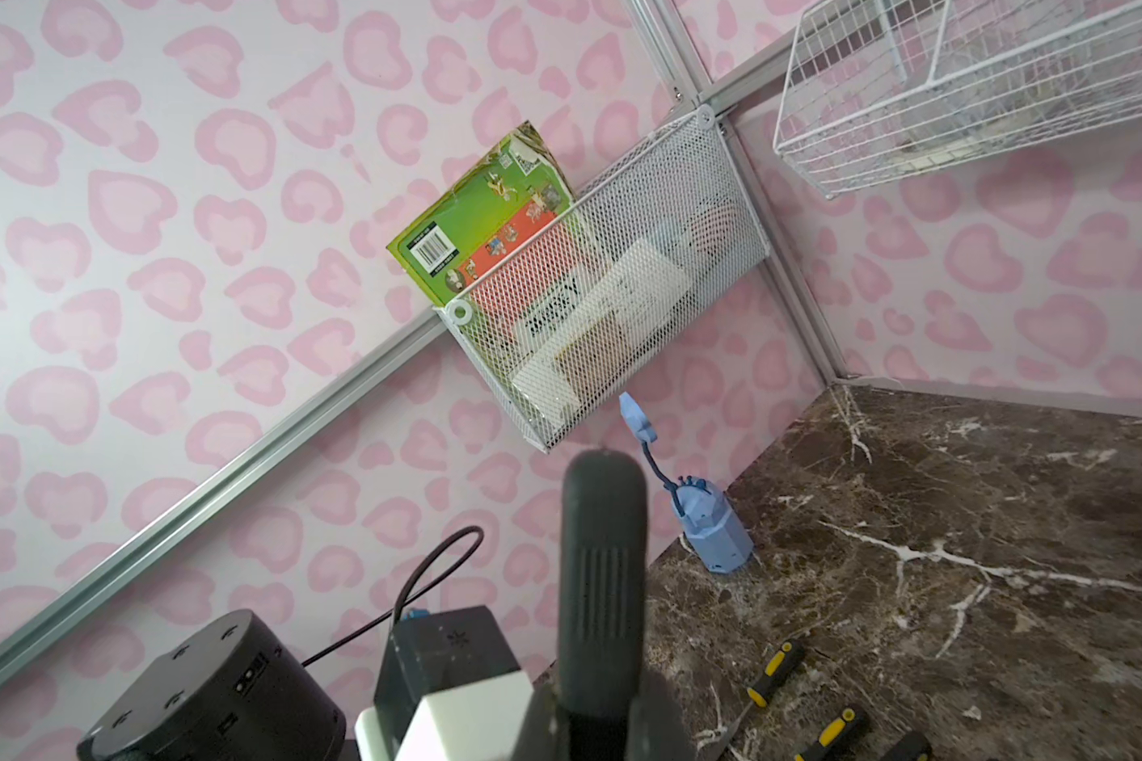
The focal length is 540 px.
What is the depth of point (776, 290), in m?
0.760
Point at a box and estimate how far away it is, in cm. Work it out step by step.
Position in the image: (509, 195)
Endpoints: (411, 276), (553, 158)
Span in the image = √((553 - 411)² + (276 - 158)²) = 185 px
Real span ≈ 18.4 cm
Distance = focal length · real span / span in the image = 540 · 18.4 / 185 = 53.7 cm
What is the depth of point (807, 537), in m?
0.572
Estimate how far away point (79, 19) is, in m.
0.489
